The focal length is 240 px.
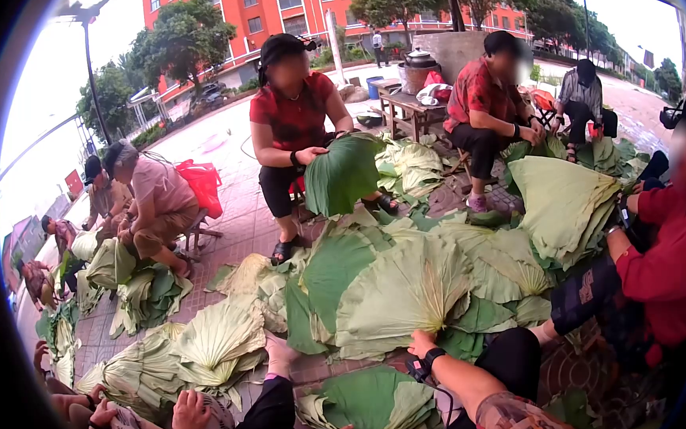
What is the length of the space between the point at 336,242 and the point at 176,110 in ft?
25.576

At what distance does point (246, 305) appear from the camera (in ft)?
3.095

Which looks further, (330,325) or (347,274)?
(347,274)

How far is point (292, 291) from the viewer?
3.195ft

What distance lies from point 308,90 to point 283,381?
1.114m

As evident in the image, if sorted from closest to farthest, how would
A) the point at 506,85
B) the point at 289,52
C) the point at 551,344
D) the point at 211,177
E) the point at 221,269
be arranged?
the point at 551,344 < the point at 289,52 < the point at 506,85 < the point at 221,269 < the point at 211,177

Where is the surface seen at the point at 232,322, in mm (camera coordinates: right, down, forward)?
(-478, 456, 883)

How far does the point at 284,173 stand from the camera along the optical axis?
38.61 inches

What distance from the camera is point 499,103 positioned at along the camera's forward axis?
0.907 metres

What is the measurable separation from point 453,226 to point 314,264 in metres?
0.590

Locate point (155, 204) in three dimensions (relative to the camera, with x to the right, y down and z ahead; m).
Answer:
(-1.017, -0.047, 1.022)

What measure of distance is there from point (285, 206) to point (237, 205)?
847 millimetres

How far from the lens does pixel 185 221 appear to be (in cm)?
119.3

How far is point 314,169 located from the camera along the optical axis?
2.692 ft

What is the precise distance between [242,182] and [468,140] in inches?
73.63

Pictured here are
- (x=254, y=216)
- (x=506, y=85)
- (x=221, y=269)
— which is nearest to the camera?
(x=506, y=85)

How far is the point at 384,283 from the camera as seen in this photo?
82.4cm

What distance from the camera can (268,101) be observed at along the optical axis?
0.900 meters

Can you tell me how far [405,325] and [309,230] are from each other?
78.5cm

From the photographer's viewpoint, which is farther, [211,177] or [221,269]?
[211,177]

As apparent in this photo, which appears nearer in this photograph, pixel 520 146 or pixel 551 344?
pixel 551 344

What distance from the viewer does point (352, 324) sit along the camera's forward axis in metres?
0.779

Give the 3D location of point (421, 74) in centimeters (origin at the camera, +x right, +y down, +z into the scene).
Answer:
(57.4, -106.7, 154.9)
